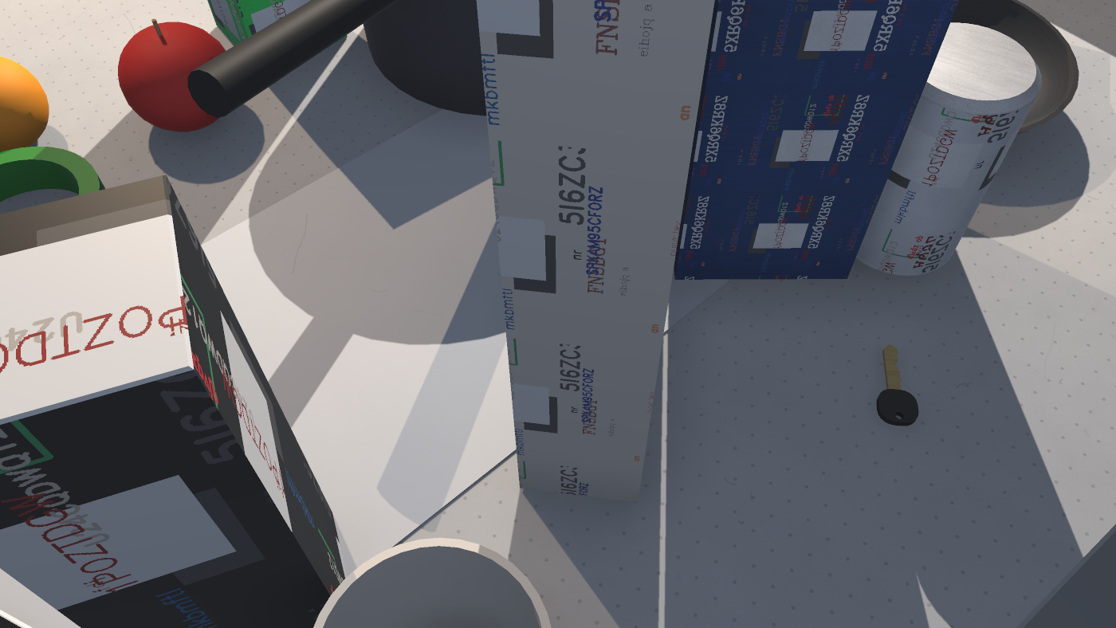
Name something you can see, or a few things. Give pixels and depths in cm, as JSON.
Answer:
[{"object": "key", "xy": [895, 394], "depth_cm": 44.1}]

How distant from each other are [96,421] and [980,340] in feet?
1.377

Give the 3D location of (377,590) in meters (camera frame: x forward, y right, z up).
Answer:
(0.313, -0.064, -0.098)

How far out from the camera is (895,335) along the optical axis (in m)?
0.467

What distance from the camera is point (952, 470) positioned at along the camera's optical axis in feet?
1.376

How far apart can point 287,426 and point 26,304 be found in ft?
0.444

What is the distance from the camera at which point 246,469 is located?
0.774 feet

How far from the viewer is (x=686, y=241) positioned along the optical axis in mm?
463

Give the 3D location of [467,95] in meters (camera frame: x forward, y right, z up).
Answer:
(0.560, -0.057, 0.138)

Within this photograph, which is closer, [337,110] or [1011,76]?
[1011,76]

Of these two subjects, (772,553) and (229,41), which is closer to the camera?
(772,553)

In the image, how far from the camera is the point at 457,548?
30.3 cm

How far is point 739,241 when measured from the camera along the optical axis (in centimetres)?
46.3

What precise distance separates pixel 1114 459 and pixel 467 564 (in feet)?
1.041

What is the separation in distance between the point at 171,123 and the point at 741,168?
13.61 inches

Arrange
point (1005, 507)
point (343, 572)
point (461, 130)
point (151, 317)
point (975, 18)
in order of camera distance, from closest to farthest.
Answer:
point (151, 317), point (343, 572), point (1005, 507), point (461, 130), point (975, 18)

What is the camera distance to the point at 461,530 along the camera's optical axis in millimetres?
403

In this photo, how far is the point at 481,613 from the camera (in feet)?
1.160
